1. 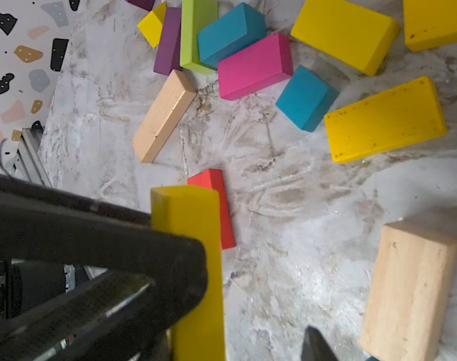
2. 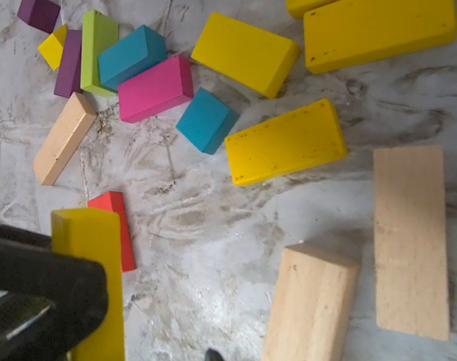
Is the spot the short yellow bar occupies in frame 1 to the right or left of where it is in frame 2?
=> right
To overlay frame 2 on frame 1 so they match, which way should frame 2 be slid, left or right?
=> right
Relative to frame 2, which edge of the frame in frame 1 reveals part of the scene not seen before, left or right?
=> left
